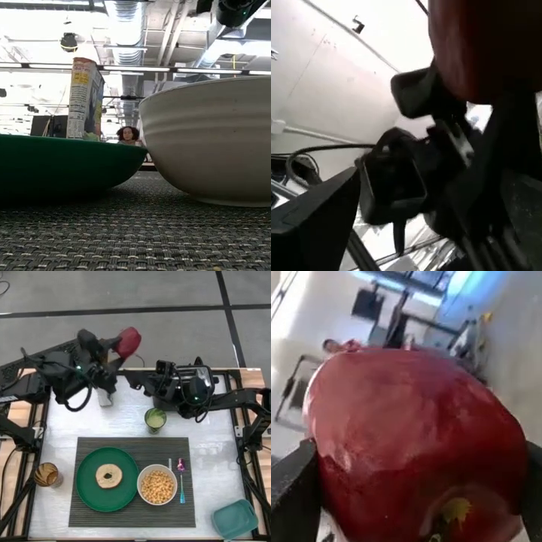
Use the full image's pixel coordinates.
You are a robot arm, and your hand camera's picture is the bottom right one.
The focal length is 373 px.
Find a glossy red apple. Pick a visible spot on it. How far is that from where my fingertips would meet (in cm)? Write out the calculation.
Where the fingertips would meet: at (420, 460), depth: about 11.0 cm
Glossy red apple: at (417, 477), depth: about 8.3 cm
Forward = object depth - fingertip depth = 8.3 - 11.0 = -2.7 cm
Right of the fingertips: about -0.3 cm
Down from the fingertips: about -0.1 cm
Distance = sqrt(forward^2 + right^2 + down^2) = sqrt((-2.7)^2 + (-0.3)^2 + (-0.1)^2) = 2.7 cm
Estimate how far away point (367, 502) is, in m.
0.085
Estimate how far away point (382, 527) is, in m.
0.085
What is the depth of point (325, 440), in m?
0.095
